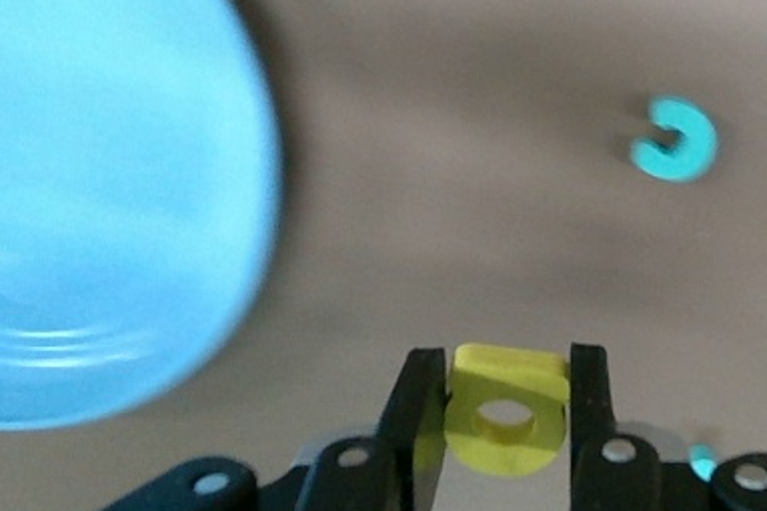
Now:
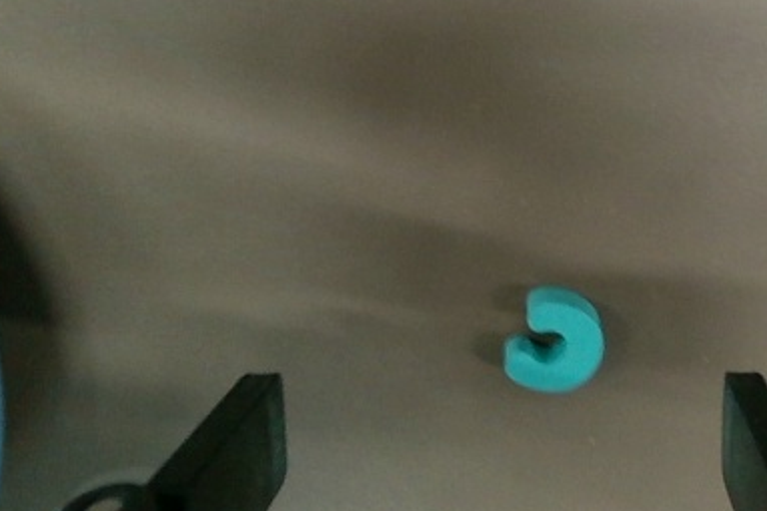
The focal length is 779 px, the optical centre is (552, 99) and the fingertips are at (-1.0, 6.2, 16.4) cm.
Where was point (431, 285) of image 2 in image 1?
[575, 90]
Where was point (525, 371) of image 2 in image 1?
[651, 159]
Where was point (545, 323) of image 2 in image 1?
[667, 121]
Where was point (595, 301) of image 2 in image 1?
[708, 110]
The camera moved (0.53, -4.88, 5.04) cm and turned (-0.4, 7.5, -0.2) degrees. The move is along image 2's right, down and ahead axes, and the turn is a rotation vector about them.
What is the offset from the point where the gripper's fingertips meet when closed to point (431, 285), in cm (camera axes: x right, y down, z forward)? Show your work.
In image 1: (575, 90)
Lens distortion: small
Corrected for the turn = (575, 90) rotated by (0.4, -7.5, 0.2) degrees = (473, 84)
Shift in y = 84 - 285 = -201 px
Pixels from centre = 84 - 99 = -15 px
Depth = (focal length × move down - pixels from centre × move ahead) / shift = (779 × (-4.88) - (-15) × 5.04) / (-201) = (-3801.52 - (-75.6)) / (-201) = -3725.92 / (-201) = 18.5 cm
Right of the camera = (x - centre x) × depth / focal length = (431 - 552) × 18.5 / 779 = -2.9 cm
Down from the camera = (y - centre y) × depth / focal length = (285 - 99) × 18.5 / 779 = 4.4 cm
Offset = (right, down, depth) - fingertips = (-2.9, 4.4, 18.5) - (-1.0, 6.2, 16.4) = (-1.9, -1.8, 2.1) cm
Is that point where the fingertips would close? no
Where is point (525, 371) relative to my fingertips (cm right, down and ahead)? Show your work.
In image 1: (651, 159)
Lens distortion: small
Corrected for the turn = (651, 159) rotated by (0.4, -7.5, 0.2) degrees = (548, 153)
Shift in y = 153 - 371 = -218 px
Pixels from centre = 153 - 99 = 54 px
Depth = (focal length × move down - pixels from centre × move ahead) / shift = (779 × (-4.88) - 54 × 5.04) / (-218) = (-3801.52 - 272.16) / (-218) = -4073.68 / (-218) = 18.7 cm
Right of the camera = (x - centre x) × depth / focal length = (525 - 552) × 18.7 / 779 = -0.6 cm
Down from the camera = (y - centre y) × depth / focal length = (371 - 99) × 18.7 / 779 = 6.5 cm
Offset = (right, down, depth) - fingertips = (-0.6, 6.5, 18.7) - (-1.0, 6.2, 16.4) = (0.4, 0.3, 2.3) cm
Is that point where the fingertips would close? no
